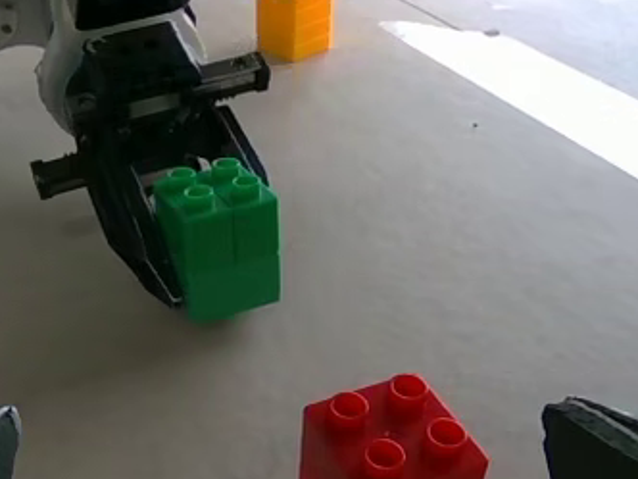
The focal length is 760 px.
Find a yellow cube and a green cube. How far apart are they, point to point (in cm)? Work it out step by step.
Yellow cube: at (294, 10), depth ≈ 39.5 cm
Green cube: at (218, 235), depth ≈ 22.8 cm
Gap in the image plane ≈ 14.7 cm
Depth gap = 39.5 − 22.8 = 16.7 cm
Straight-line distance = √(gap in the image plane² + depth gap²) = √(14.7² + 16.7²) = 22.2 cm
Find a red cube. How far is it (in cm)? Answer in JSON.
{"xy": [391, 476], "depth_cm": 15.9}
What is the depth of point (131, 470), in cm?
21.2
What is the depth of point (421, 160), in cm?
32.6
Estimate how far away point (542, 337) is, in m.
0.24
